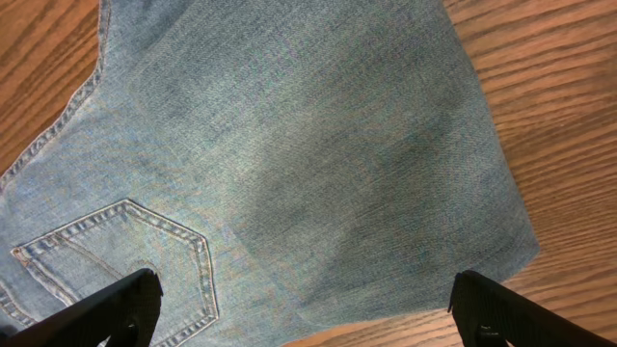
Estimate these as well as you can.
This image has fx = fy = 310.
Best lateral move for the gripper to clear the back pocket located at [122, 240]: right.
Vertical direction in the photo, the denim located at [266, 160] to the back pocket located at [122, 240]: down.
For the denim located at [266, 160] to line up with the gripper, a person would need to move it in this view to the right.
